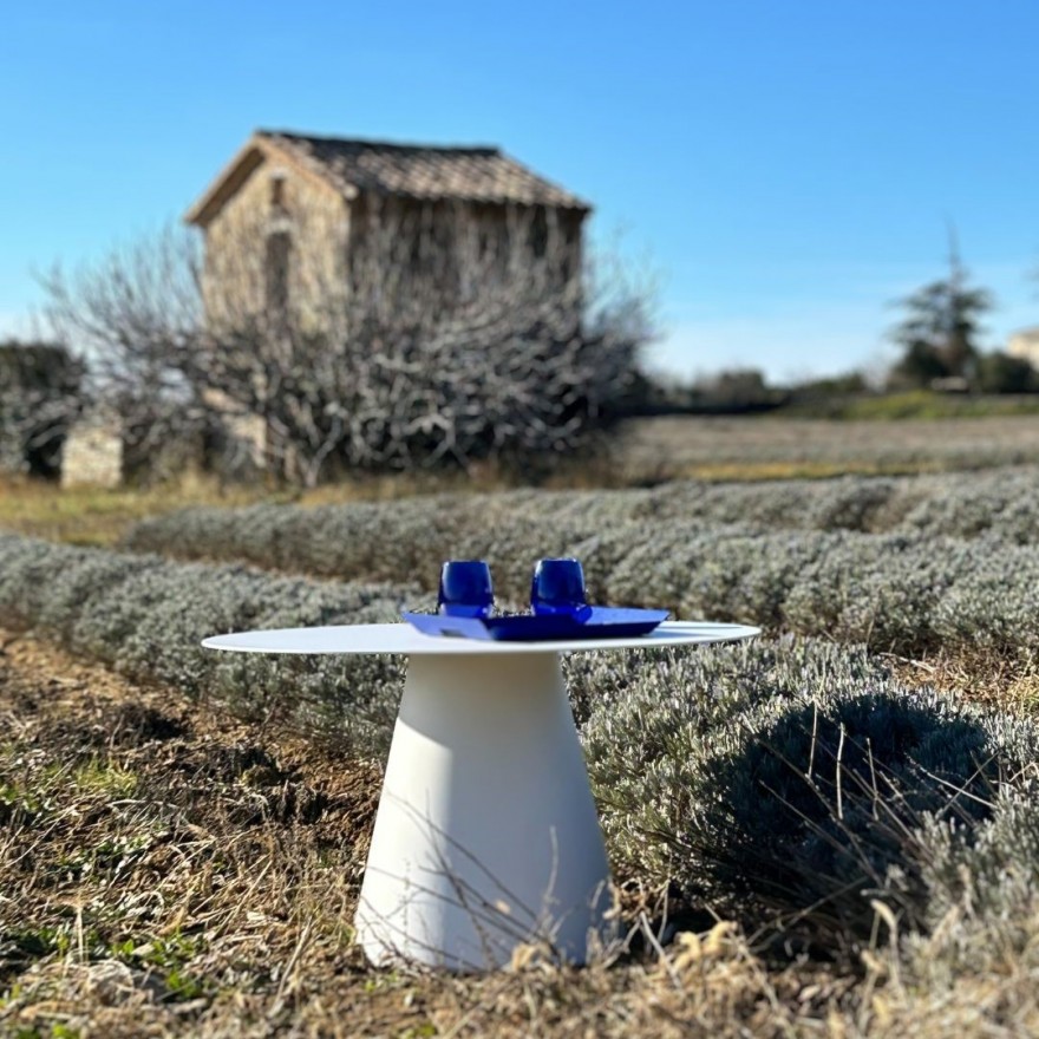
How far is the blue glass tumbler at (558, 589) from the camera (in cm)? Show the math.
Edges: (558, 558), (558, 613)
Physical size ≈ 12.2 cm
Size in the image = 613 - 558 = 55 px
Focal length ≈ 1350 px
Distance = focal length · physical size / size in the image = 1350 · 12.2 / 55 = 299.5 cm
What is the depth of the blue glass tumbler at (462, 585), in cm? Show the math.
Edges: (466, 560), (466, 617)
Physical size ≈ 12.6 cm
Size in the image = 617 - 560 = 57 px
Distance = focal length · physical size / size in the image = 1350 · 12.6 / 57 = 298.4 cm
